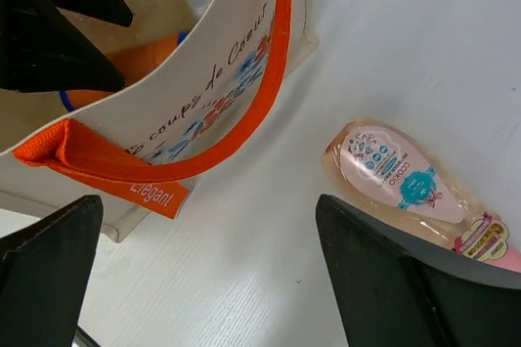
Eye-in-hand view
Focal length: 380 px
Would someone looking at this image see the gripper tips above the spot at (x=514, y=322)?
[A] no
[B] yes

B

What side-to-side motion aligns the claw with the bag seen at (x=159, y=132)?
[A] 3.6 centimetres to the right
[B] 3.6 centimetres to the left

B

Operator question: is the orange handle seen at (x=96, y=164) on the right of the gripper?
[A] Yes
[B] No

B

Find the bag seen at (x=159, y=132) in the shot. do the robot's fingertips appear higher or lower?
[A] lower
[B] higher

A

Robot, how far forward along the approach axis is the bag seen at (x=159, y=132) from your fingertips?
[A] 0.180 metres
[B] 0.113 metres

B

